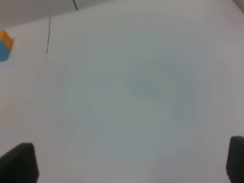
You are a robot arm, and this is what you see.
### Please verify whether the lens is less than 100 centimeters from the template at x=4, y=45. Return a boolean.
true

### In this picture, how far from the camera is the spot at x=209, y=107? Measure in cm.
41.5 centimeters

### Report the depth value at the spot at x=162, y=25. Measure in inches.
23.2 inches

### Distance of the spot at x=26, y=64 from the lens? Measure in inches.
22.7 inches

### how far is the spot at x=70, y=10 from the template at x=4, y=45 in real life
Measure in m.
0.219 meters

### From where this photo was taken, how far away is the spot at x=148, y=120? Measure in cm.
42.0 centimeters

